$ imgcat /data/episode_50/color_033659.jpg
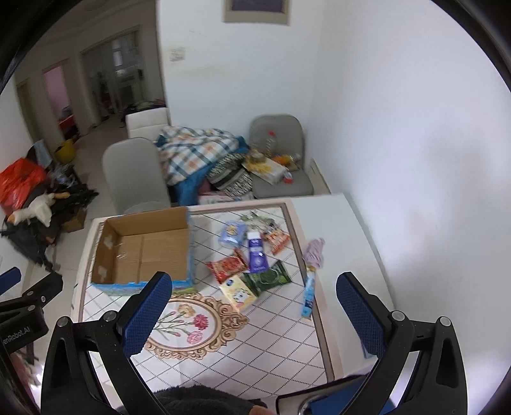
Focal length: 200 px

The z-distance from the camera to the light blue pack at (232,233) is sixty-five centimetres.
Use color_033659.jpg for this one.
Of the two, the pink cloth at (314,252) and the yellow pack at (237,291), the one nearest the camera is the yellow pack.
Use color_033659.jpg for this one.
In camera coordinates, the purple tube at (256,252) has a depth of sixty-two centimetres.
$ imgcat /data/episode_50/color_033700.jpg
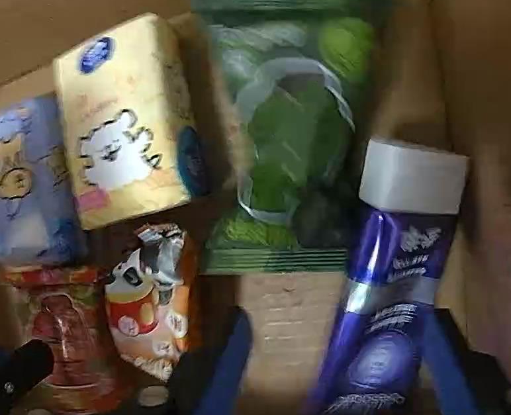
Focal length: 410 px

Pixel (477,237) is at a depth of sixteen centimetres.
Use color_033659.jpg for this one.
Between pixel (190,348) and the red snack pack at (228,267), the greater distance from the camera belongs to the red snack pack at (228,267).
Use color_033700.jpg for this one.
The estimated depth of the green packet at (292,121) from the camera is sixteen centimetres.
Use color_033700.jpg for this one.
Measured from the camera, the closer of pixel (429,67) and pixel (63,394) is pixel (429,67).
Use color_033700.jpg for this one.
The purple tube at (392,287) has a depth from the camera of seventeen centimetres.
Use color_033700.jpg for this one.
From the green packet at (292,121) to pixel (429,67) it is eight centimetres.
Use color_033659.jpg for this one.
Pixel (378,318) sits seven centimetres from the camera.
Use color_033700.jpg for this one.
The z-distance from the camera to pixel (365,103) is nineteen centimetres.
